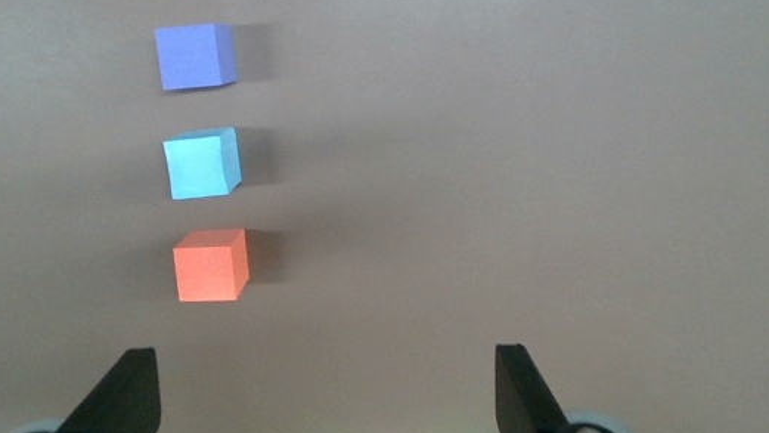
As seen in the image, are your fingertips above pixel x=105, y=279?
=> nope
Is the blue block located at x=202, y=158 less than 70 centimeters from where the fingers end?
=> yep
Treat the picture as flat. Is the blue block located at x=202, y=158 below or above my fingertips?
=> above
